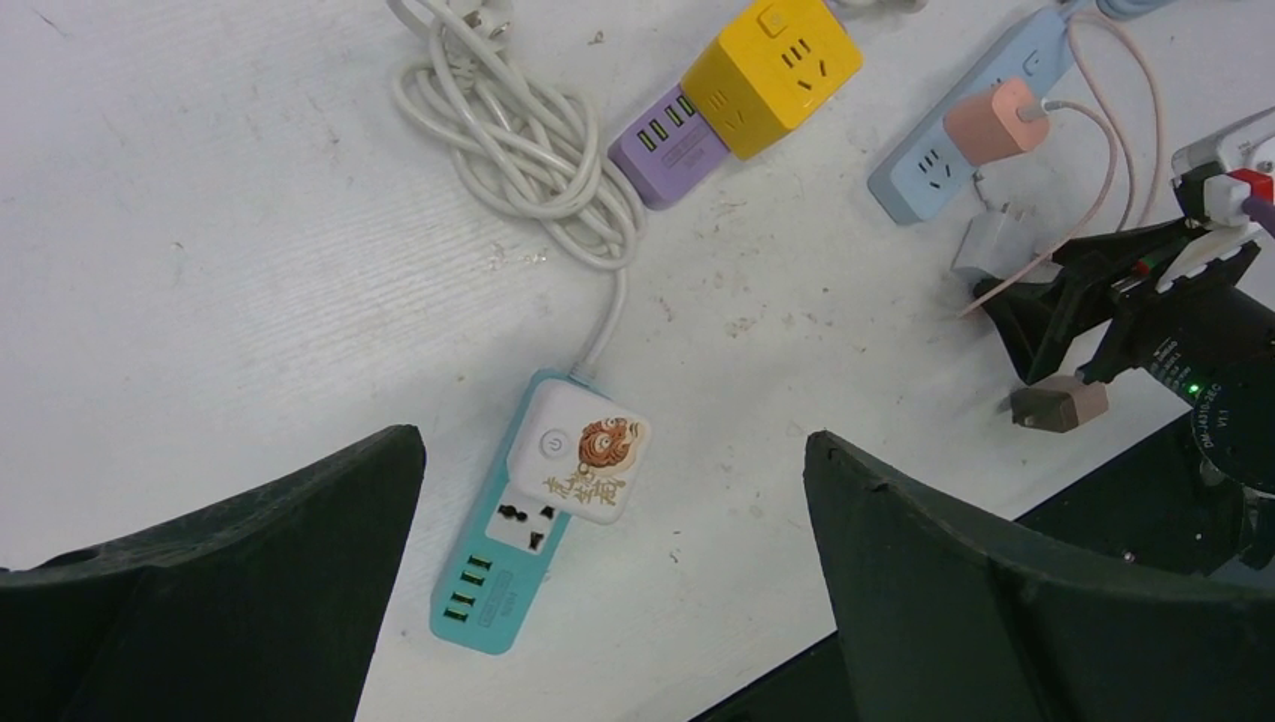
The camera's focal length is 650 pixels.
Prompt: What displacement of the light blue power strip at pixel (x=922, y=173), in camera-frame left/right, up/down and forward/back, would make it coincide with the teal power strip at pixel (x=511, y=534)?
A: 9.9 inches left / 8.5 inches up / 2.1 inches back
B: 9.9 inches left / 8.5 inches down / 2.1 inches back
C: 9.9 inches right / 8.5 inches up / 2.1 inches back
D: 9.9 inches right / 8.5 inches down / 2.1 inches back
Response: B

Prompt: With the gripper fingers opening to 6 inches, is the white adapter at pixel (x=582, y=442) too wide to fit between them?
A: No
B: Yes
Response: A

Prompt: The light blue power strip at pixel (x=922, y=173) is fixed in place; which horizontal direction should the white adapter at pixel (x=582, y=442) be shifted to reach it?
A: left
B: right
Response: B

